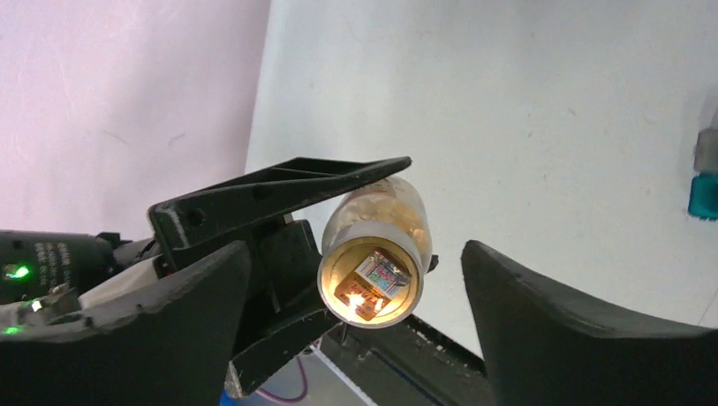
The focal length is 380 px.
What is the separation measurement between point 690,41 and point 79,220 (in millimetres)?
792

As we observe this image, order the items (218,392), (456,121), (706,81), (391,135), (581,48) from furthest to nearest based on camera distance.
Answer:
(391,135), (456,121), (581,48), (706,81), (218,392)

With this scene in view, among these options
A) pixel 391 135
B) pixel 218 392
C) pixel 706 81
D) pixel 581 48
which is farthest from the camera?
pixel 391 135

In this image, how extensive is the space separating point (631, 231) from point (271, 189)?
269 millimetres

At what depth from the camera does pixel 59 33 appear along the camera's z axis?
1.770 ft

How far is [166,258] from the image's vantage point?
0.17 m

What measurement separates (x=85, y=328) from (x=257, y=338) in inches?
4.76

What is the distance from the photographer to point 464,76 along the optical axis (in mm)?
392

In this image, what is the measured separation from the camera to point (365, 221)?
14.9 centimetres

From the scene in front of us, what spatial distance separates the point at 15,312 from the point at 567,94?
371 mm

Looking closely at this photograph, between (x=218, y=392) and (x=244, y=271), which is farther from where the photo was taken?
(x=244, y=271)

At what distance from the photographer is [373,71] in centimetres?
48.8

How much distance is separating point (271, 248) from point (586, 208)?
252 mm

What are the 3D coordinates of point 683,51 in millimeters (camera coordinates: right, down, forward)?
(226, -106, 265)

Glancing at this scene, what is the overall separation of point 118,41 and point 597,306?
71.6cm

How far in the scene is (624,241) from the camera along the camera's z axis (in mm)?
288

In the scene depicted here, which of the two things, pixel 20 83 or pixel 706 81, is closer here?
pixel 706 81

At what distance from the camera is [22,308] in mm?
125

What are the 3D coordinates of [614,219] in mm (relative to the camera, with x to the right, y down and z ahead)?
(198, 13, 293)

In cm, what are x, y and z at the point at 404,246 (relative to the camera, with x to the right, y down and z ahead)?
(1.6, 1.6, 13.7)

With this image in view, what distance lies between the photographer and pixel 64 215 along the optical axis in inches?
23.84

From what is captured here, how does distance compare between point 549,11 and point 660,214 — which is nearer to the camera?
point 660,214

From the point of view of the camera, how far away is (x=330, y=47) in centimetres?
55.1
